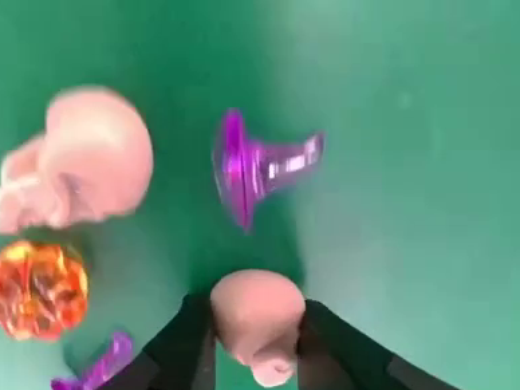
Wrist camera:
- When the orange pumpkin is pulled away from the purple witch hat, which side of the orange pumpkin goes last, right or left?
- right
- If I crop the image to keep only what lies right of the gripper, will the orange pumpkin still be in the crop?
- no
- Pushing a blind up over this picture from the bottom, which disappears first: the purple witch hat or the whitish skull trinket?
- the whitish skull trinket
